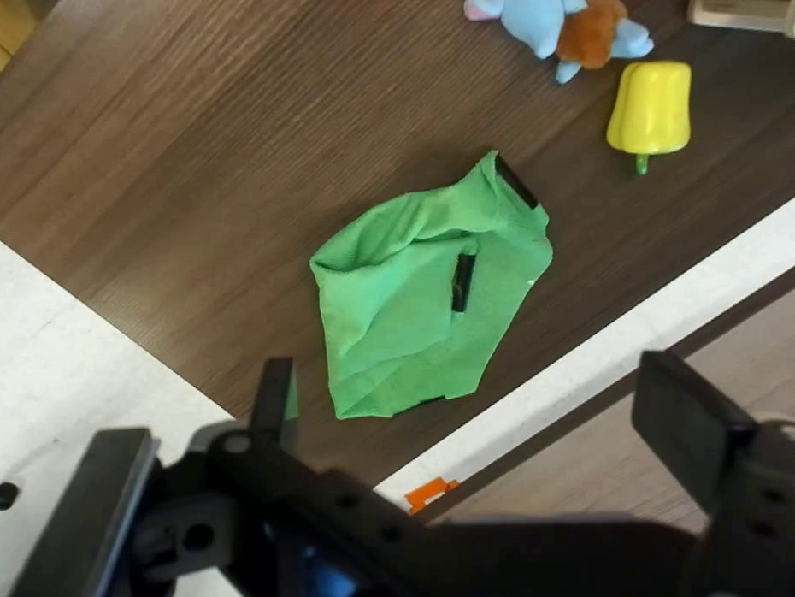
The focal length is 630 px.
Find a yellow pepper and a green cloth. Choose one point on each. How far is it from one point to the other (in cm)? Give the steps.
Yellow pepper: pixel (649, 122), depth ≈ 39.5 cm
Green cloth: pixel (409, 347), depth ≈ 51.4 cm
Difference across the image ≈ 20.6 cm
Depth difference = 51.4 − 39.5 = 11.9 cm
Straight-line distance = √(difference across the image² + depth difference²) = √(20.6² + 11.9²) = 23.8 cm
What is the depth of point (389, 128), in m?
0.437
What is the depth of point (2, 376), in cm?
136.9
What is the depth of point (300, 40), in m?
0.406
